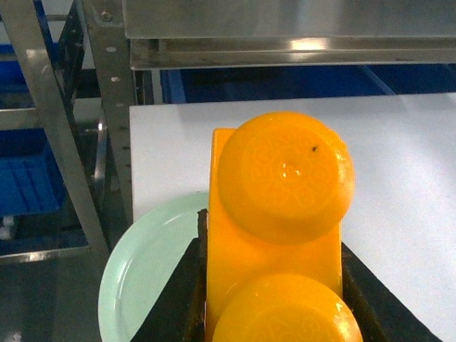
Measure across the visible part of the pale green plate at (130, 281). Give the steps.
Actual size ≈ 13.1 cm
Edges: (100, 331), (185, 195)
Size in the image = √((185 - 100)² + (331 - 195)²) = 160 px
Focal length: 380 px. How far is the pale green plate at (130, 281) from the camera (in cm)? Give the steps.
Depth = focal length × actual size / size in the image = 380 × 13.1 / 160 = 31.1 cm
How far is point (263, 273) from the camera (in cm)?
7.6
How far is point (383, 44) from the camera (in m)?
0.42
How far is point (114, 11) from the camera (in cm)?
43.8
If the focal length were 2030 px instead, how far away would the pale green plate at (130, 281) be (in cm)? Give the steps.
Depth = focal length × actual size / size in the image = 2030 × 13.1 / 160 = 166.2 cm
